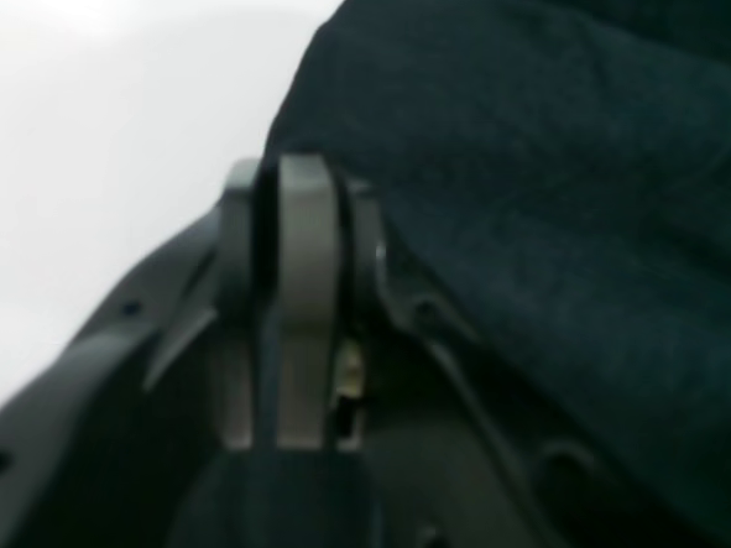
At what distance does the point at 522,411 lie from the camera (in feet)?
0.234

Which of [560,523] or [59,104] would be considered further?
[59,104]

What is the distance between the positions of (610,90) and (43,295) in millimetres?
160

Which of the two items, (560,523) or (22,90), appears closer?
(560,523)

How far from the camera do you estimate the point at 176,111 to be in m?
0.174

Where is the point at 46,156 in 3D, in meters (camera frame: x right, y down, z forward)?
(-0.088, -0.032, 0.174)

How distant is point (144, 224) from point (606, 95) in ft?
0.406

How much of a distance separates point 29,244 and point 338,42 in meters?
0.102

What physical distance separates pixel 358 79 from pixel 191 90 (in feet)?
0.146

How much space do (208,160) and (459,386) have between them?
123 millimetres

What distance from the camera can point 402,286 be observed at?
0.090m

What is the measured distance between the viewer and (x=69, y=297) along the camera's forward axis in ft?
0.602

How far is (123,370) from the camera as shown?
0.235ft

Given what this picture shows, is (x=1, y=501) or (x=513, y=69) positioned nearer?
(x=1, y=501)

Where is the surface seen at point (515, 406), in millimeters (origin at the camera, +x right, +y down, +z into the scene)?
(15, 13, 72)

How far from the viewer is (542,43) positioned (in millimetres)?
169

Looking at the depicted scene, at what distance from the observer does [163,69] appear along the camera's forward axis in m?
0.171

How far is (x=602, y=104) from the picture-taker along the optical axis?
17.0 centimetres

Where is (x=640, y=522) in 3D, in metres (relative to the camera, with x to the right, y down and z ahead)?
(0.023, 0.021, 0.060)

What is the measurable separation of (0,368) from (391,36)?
144 mm

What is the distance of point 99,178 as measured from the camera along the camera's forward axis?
0.579ft
